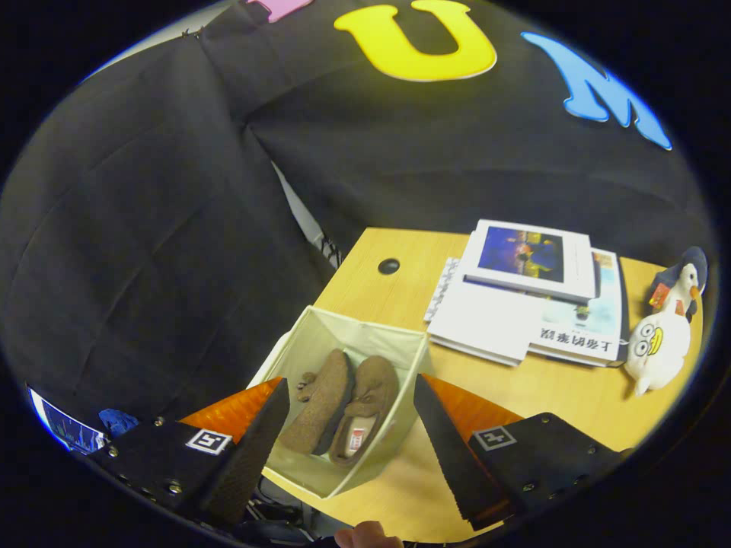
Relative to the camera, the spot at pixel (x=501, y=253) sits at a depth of 15.5 in.
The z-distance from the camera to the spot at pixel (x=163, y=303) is 22.4 in.
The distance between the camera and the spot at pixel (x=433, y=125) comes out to 17.6 in.
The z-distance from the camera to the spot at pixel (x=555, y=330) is 11.2 in.
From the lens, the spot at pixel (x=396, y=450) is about 11.6 in away.
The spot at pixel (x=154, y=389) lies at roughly 20.9 in from the camera.
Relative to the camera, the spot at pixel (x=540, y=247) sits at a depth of 14.4 in.
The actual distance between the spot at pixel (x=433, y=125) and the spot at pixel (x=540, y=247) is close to 14.4 in.
